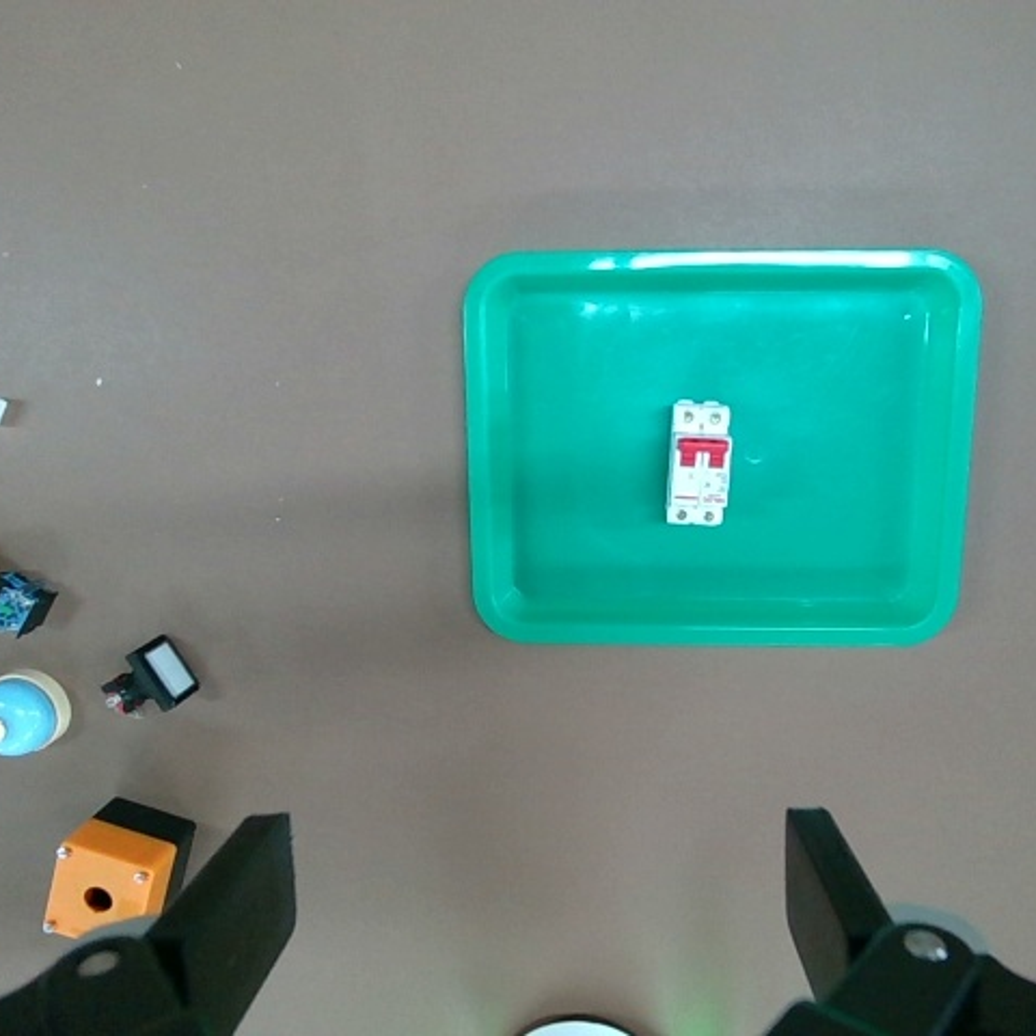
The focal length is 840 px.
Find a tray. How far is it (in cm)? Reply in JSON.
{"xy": [840, 355], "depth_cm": 55.7}
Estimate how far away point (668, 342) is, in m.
0.562
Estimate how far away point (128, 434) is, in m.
0.597
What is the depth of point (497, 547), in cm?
58.2
